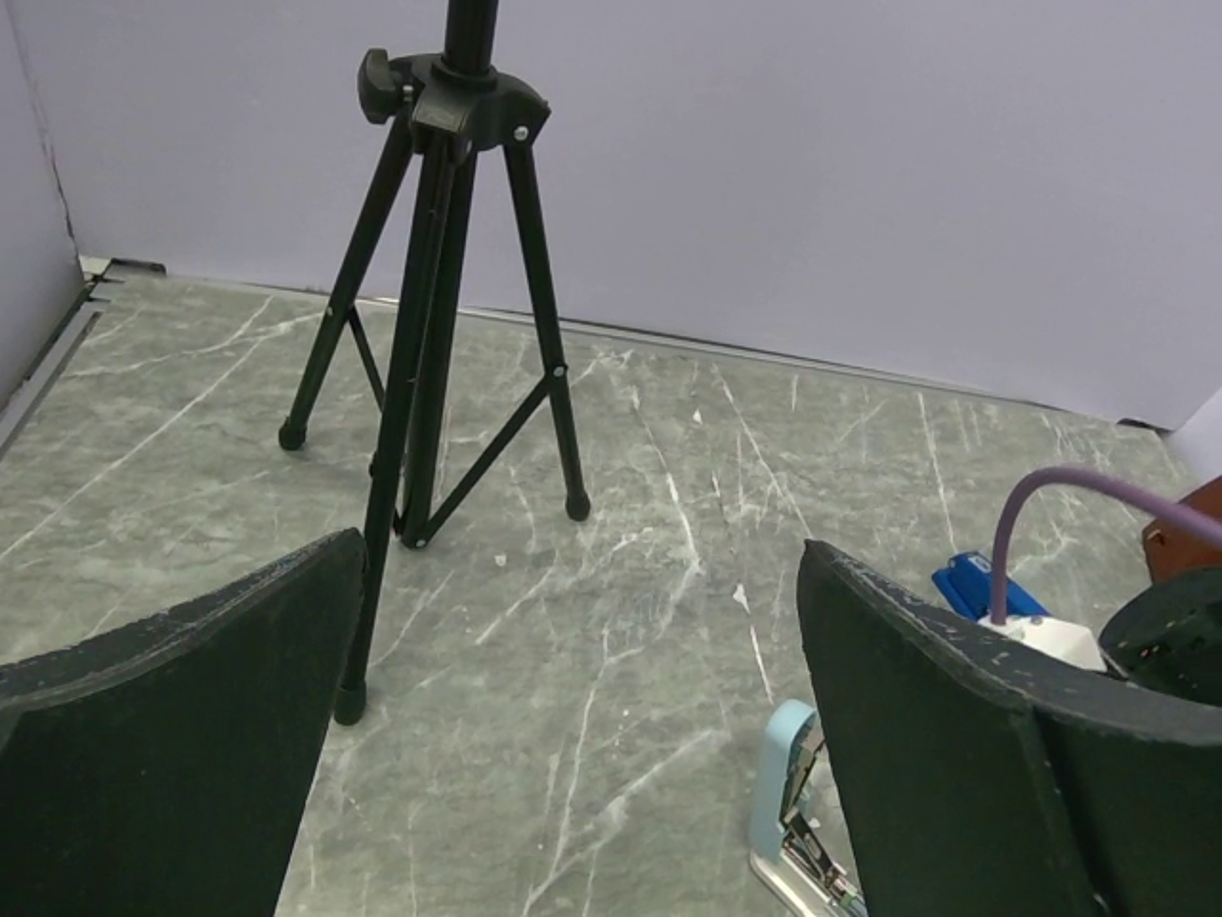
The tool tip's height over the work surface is 30.3cm.
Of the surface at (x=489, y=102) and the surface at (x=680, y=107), the surface at (x=489, y=102) is higher.
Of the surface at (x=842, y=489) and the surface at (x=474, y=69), the surface at (x=842, y=489) is lower.
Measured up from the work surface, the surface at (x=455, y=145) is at 29.3cm.
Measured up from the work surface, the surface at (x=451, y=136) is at 29.7cm.
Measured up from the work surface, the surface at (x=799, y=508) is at 0.0cm.
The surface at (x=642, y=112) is 20.4cm above the work surface.
